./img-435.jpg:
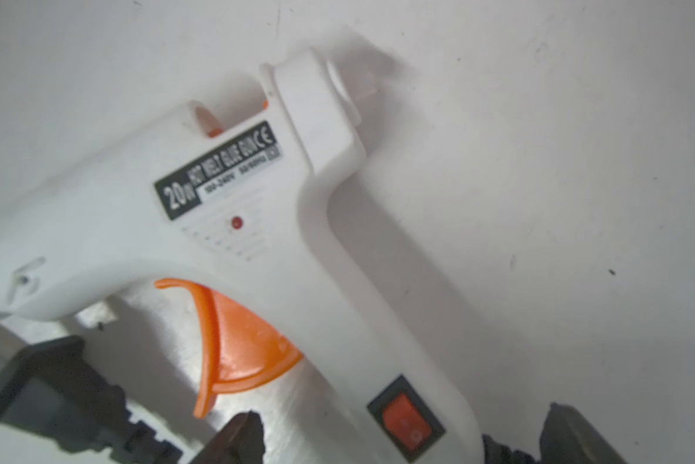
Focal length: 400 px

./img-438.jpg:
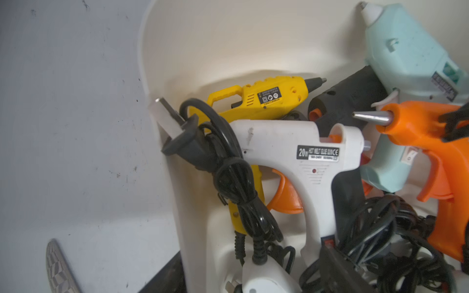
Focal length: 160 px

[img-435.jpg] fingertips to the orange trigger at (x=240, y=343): left by 38mm, up by 4mm, forward by 18mm
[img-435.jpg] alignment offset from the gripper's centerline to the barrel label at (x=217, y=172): left by 37mm, up by 52mm
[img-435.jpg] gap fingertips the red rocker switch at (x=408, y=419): 8mm
